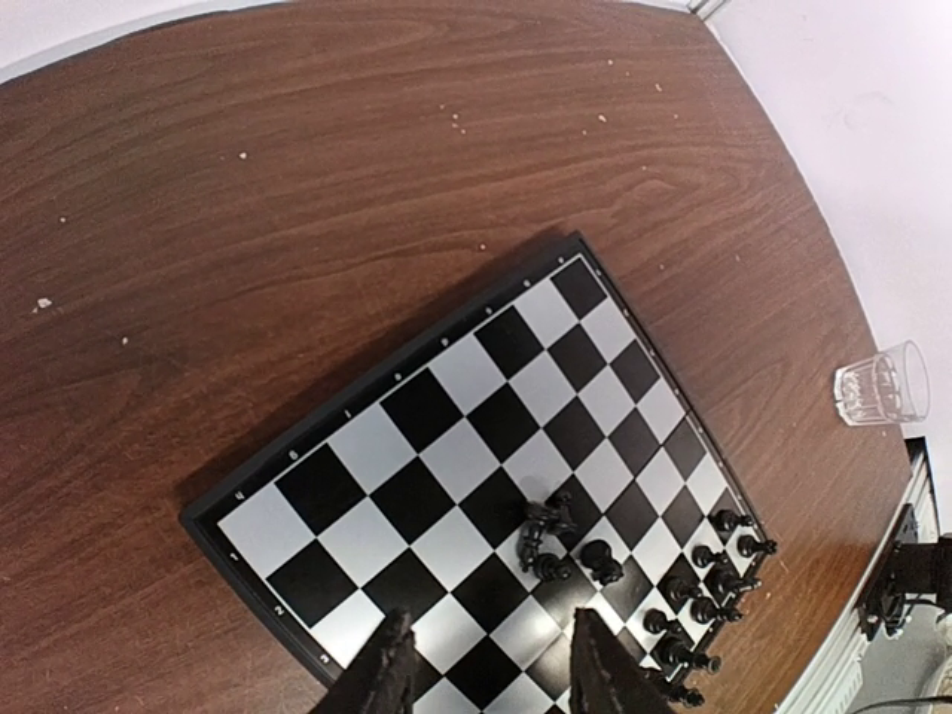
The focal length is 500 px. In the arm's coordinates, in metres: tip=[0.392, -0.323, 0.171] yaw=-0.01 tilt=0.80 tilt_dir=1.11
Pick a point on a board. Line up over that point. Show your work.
Board: at (384, 505)
Going straight down, the gripper lands at: (370, 559)
Error right in the image ≈ 0.006 m
Error up in the image ≈ 0.027 m
Image right, in the arm's axes = (cos(yaw), sin(yaw)) = (cos(-0.01), sin(-0.01)) = (1.000, -0.010)
Image up, in the arm's axes = (-sin(yaw), cos(yaw)) = (0.010, 1.000)
Move = error right · image right + error up · image up = 0.006 · (1.000, -0.010) + 0.027 · (0.010, 1.000) = (0.006, 0.027) m
Goal = tip + move = (0.392, -0.323) + (0.006, 0.027) = (0.398, -0.296) m
Length of the move = √(0.006² + 0.027²) = 0.028 m
Lined up already (within 0.02 m)? 0.028 ≥ 0.02, so no
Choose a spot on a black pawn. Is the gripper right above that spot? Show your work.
Black pawn: at (748, 546)
Going straight down, the gripper lands at: (370, 559)
Error right in the image ≈ 0.266 m
Error up in the image ≈ -0.010 m (measured in the arm's xy plane; from this camera angle, the point appears above the landing spot)
Image right, in the arm's axes = (cos(yaw), sin(yaw)) = (cos(-0.01), sin(-0.01)) = (1.000, -0.010)
Image up, in the arm's axes = (-sin(yaw), cos(yaw)) = (0.010, 1.000)
Move = error right · image right + error up · image up = 0.266 · (1.000, -0.010) + (-0.010) · (0.010, 1.000) = (0.266, -0.013) m
Goal = tip + move = (0.392, -0.323) + (0.266, -0.013) = (0.658, -0.336) m
Length of the move = √(0.266² + (-0.013)²) = 0.266 m
Lined up (within 0.02 m)? 0.266 ≥ 0.02, so no
